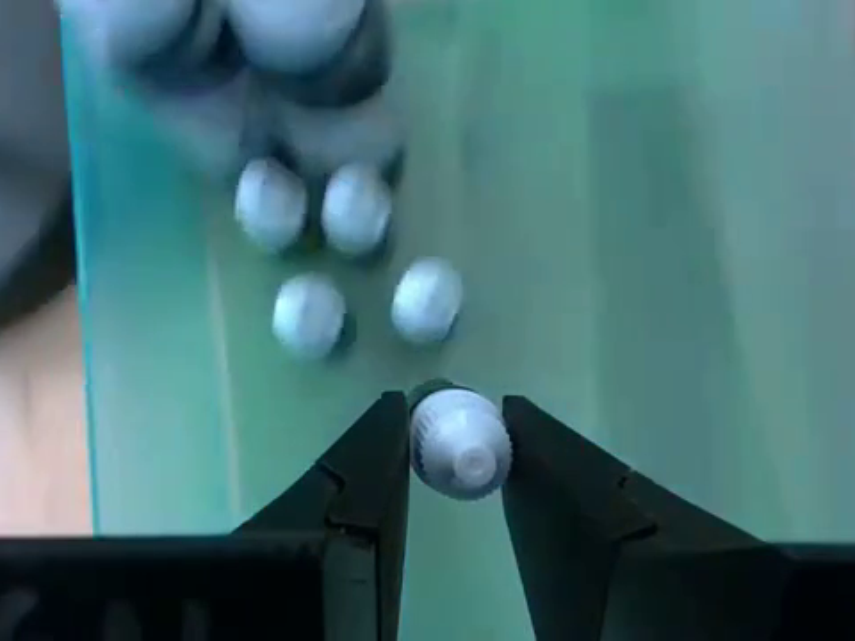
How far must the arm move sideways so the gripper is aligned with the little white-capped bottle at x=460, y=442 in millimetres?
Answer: 3 millimetres left
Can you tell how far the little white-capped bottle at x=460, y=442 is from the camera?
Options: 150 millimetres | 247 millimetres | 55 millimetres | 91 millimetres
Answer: 91 millimetres
